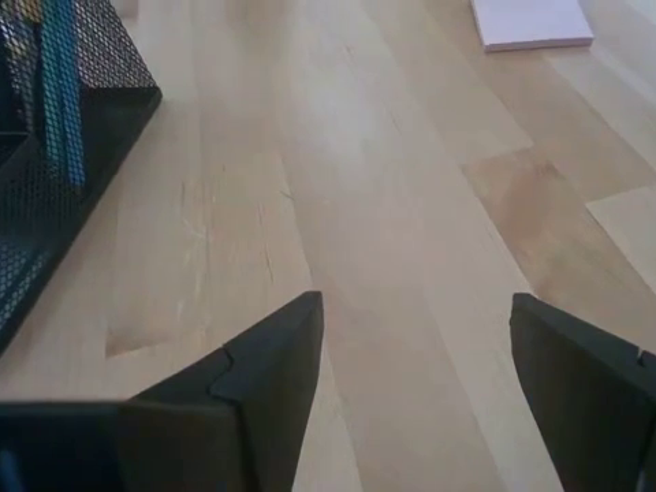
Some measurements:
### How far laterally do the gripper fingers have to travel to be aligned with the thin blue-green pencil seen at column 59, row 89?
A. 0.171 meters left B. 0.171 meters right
A

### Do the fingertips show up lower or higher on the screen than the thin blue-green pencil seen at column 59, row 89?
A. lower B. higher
A

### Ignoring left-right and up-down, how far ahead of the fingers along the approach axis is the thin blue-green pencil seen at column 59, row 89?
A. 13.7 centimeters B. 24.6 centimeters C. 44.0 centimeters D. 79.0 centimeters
A

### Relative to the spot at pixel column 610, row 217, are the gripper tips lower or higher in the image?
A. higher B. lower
B

